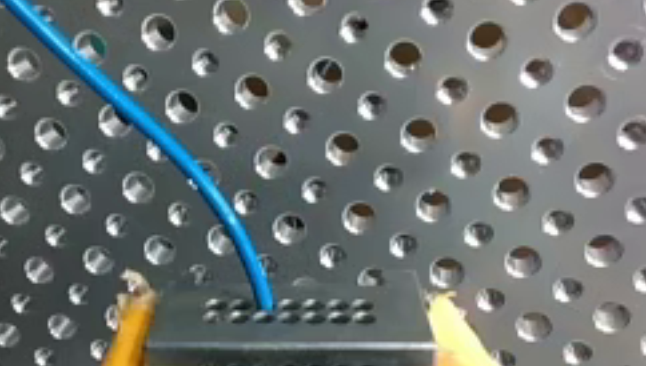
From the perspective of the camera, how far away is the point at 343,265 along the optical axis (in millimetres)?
226

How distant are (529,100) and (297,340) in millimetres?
109

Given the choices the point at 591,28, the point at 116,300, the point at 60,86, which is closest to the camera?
the point at 591,28

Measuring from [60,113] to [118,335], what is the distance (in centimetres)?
10.7

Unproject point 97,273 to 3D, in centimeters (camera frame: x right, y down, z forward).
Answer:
(-6.8, 2.7, 23.8)

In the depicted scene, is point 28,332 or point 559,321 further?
point 28,332

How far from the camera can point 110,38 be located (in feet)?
0.690

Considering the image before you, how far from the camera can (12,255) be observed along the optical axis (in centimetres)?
23.9

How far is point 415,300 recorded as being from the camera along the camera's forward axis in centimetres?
13.1

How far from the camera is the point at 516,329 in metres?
0.227

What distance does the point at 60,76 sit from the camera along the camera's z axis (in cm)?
21.6

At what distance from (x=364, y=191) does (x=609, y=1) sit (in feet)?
0.244

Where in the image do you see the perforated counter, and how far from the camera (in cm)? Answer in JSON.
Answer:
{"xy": [644, 145], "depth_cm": 20.4}

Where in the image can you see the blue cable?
[76, 62]

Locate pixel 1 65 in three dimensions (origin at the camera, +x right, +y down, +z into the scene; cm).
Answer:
(-8.8, -3.2, 21.7)

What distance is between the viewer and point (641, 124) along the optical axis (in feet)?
0.666

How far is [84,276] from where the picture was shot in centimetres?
23.8

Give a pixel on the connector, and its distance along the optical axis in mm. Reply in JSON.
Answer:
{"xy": [289, 321], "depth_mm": 127}

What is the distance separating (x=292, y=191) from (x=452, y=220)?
0.044 m

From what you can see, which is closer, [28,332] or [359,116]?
[359,116]
